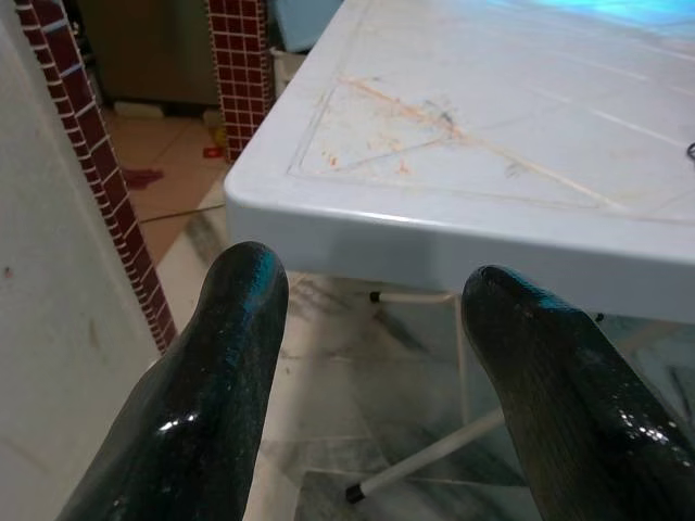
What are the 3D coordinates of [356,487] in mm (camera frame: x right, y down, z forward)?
(8, 421, 802)

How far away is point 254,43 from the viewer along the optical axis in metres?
1.290

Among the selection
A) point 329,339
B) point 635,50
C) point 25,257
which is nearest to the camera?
point 635,50

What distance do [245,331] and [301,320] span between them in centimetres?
103.5

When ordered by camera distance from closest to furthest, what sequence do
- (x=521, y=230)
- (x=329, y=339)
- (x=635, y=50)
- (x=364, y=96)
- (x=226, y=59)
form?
(x=521, y=230) → (x=364, y=96) → (x=635, y=50) → (x=329, y=339) → (x=226, y=59)

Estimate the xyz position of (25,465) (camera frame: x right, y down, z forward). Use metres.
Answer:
(-0.446, 0.282, 0.595)

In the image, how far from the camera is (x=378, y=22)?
1.689ft

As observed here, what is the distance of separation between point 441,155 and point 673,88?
0.923ft

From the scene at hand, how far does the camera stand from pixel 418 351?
3.378 feet

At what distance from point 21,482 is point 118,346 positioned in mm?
247

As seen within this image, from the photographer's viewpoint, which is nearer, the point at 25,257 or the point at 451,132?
the point at 451,132

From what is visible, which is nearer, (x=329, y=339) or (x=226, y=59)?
(x=329, y=339)

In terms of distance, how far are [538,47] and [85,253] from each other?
0.696m

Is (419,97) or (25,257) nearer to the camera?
(419,97)

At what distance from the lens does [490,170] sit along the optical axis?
270 mm

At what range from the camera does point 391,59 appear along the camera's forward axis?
1.364 feet

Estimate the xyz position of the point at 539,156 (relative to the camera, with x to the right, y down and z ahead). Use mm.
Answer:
(122, -67, 286)

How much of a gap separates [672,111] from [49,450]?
2.816 ft

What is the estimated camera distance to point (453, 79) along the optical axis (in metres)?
0.383

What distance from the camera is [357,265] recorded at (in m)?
0.248

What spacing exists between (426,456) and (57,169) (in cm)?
75.2

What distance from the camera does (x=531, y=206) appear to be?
0.244m

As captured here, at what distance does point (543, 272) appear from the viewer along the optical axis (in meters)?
0.235
